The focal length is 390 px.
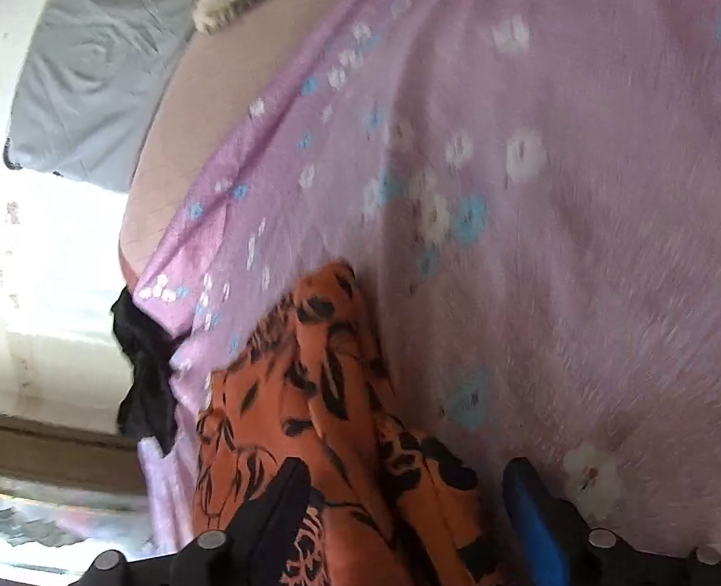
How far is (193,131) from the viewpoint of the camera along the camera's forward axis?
0.45 meters

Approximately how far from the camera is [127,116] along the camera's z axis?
51.4 centimetres

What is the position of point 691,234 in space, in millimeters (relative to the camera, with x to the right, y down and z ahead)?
(91, -22, 78)

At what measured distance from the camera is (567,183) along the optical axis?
0.12m

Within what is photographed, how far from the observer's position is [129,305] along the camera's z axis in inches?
26.15

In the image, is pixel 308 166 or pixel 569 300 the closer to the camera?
pixel 569 300

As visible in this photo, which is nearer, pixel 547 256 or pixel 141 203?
pixel 547 256

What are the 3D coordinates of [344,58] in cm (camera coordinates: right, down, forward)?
(-2.3, -25.1, 35.4)

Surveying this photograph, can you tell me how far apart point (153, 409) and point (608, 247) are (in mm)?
727

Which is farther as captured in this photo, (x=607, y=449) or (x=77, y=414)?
(x=77, y=414)

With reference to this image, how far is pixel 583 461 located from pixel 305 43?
0.45 m

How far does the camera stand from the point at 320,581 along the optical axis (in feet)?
0.35

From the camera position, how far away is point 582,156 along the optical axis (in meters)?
0.12

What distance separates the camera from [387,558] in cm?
9.5

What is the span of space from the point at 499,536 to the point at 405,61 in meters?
0.28

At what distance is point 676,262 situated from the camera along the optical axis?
8.0 centimetres

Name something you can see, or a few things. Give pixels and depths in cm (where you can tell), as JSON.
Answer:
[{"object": "black cloth", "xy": [145, 370], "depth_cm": 63.8}, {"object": "grey pillow", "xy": [96, 57]}, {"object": "garment", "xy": [347, 483], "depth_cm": 11.4}]

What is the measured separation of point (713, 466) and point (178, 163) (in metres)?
0.59
